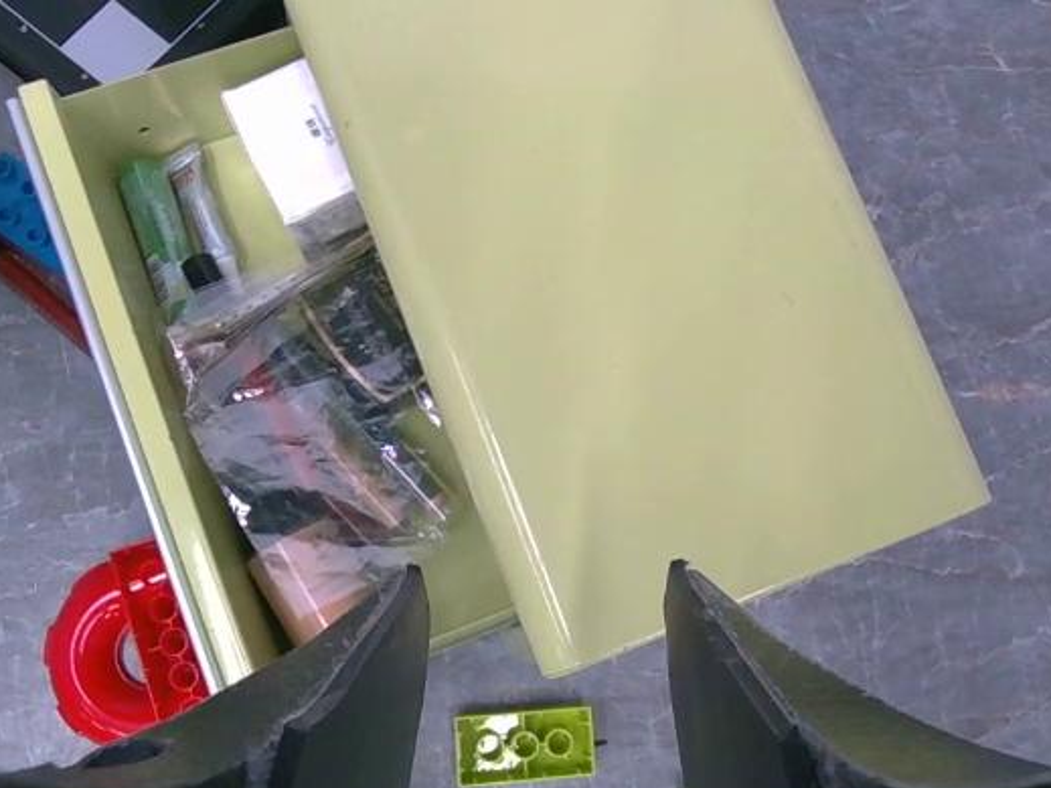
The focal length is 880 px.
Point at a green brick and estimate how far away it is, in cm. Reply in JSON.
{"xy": [519, 748], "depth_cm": 41.5}
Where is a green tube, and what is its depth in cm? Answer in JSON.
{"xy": [150, 201], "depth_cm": 34.8}
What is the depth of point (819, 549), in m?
0.258
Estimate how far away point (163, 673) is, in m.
0.390
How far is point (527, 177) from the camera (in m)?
0.272
